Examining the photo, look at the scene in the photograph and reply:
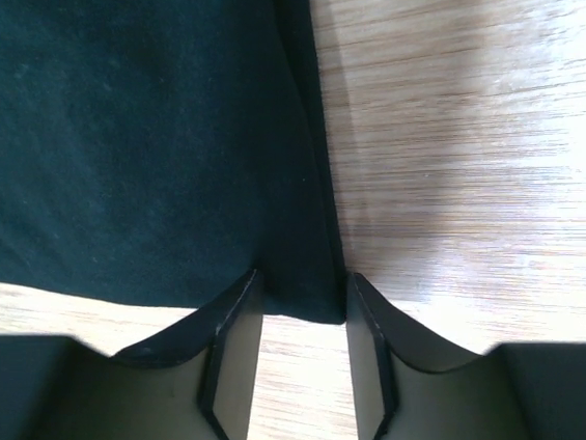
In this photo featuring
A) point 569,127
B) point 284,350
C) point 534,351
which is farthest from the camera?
point 284,350

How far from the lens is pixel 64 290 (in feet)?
0.691

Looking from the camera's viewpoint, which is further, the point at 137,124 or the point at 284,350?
the point at 284,350

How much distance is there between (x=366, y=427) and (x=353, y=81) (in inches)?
3.48

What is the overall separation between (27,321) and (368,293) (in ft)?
0.839

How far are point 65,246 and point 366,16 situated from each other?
159 millimetres

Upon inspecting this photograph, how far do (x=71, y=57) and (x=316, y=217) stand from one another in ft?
0.308

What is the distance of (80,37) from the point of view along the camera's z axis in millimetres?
128

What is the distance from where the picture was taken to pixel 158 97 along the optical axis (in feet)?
0.424

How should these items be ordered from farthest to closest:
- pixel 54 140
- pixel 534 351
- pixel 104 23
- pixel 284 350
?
pixel 284 350, pixel 54 140, pixel 104 23, pixel 534 351

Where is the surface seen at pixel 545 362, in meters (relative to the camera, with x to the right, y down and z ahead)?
(0.021, 0.012, 0.032)

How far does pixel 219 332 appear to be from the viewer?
0.285 feet

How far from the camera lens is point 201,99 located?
0.123m

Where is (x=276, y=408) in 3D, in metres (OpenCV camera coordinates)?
(-0.009, 0.104, 0.221)

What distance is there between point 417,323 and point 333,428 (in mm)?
146

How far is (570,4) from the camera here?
0.086 meters

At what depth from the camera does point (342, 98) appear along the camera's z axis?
0.115 meters

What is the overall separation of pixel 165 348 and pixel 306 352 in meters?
0.117

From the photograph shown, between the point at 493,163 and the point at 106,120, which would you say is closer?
the point at 493,163

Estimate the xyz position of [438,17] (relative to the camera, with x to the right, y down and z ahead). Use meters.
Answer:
(0.035, -0.049, 0.096)

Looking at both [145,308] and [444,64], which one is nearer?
[444,64]

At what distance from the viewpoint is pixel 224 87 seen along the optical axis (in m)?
0.119

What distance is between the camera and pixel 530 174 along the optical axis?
0.108 m
